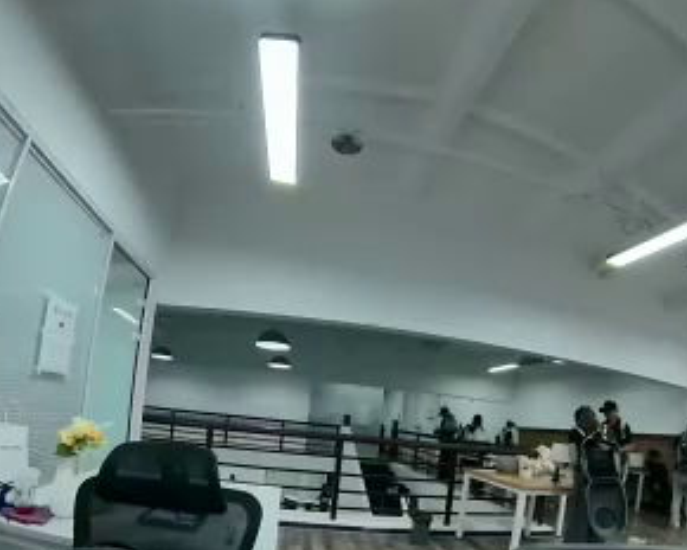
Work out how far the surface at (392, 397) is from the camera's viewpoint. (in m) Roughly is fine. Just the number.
4.38
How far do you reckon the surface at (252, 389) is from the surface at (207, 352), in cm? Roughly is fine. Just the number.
79
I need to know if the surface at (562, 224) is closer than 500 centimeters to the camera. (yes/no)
Yes
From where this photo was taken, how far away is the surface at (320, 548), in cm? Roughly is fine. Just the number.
242
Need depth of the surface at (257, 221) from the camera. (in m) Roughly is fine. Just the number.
3.83
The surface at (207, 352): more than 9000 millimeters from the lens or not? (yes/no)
No
